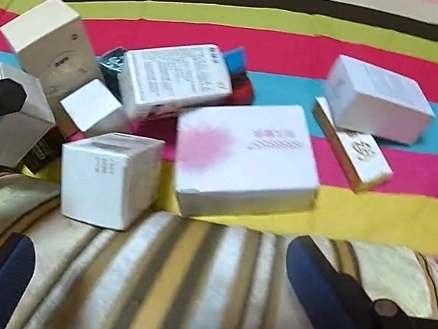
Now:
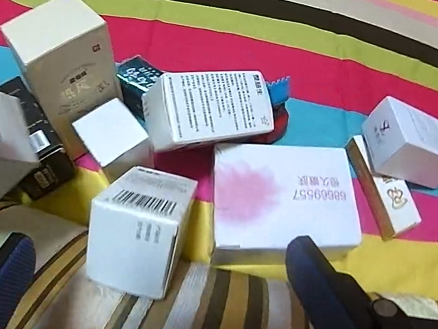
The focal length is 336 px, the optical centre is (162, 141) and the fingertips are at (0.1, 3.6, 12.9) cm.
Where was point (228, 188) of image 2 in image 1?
[189, 143]
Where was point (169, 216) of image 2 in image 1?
[121, 153]
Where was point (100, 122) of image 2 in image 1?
[81, 96]
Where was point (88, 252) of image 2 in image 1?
[62, 193]
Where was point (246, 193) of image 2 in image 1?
[205, 146]
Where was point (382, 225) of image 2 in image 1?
[351, 179]
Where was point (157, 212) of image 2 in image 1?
[113, 151]
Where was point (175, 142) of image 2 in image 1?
[139, 105]
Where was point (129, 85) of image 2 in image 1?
[111, 70]
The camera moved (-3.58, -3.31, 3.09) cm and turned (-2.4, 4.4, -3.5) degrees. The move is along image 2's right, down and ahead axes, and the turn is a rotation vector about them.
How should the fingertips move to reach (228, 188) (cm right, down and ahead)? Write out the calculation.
In image 1: (189, 143)
Lens distortion: small
With the camera's turn undone = (189, 143) rotated by (2.4, -4.4, 3.5) degrees = (163, 130)
Shift in x = 163 - 228 = -65 px
Pixels from centre = 163 - 162 = 1 px
Depth = (focal length * move right - pixels from centre * move ahead) / shift = (336 * (-3.58) - 1 * 3.09) / (-65) = (-1202.88 - 3.09) / (-65) = -1205.97 / (-65) = 18.6 cm
Right of the camera = (x - centre x) * depth / focal length = (228 - 162) * 18.6 / 336 = 3.7 cm
Down from the camera = (y - centre y) * depth / focal length = (188 - 141) * 18.6 / 336 = 2.6 cm
From the fingertips = (right, down, depth) - fingertips = (3.7, 2.6, 18.6) - (0.1, 3.6, 12.9) = (3.6, -1.0, 5.7) cm
Would closing now pinch that exact spot? no
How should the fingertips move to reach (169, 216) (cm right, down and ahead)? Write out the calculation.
In image 1: (121, 153)
Lens distortion: small
With the camera's turn undone = (121, 153) rotated by (2.4, -4.4, 3.5) degrees = (94, 136)
Shift in y = 136 - 216 = -80 px
Pixels from centre = 136 - 141 = -5 px
Depth = (focal length * move down - pixels from centre * move ahead) / shift = (336 * (-3.31) - (-5) * 3.09) / (-80) = (-1112.16 - (-15.45)) / (-80) = -1096.71 / (-80) = 13.7 cm
Right of the camera = (x - centre x) * depth / focal length = (169 - 162) * 13.7 / 336 = 0.3 cm
Down from the camera = (y - centre y) * depth / focal length = (216 - 141) * 13.7 / 336 = 3.1 cm
From the fingertips = (right, down, depth) - fingertips = (0.3, 3.1, 13.7) - (0.1, 3.6, 12.9) = (0.2, -0.5, 0.8) cm
Would closing now pinch that exact spot? maybe
